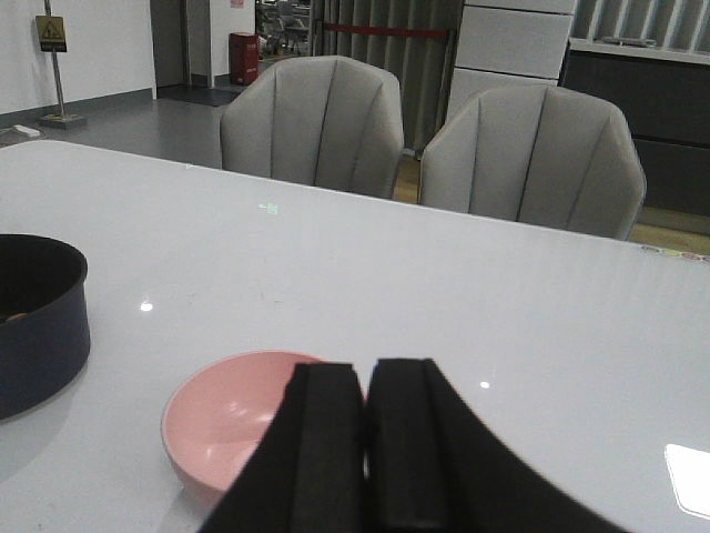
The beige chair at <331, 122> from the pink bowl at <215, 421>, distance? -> Around 44.4 inches, point to point.
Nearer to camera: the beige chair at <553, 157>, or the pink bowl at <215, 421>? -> The pink bowl is closer to the camera.
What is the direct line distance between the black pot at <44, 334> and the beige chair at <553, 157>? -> 43.4 inches or so.
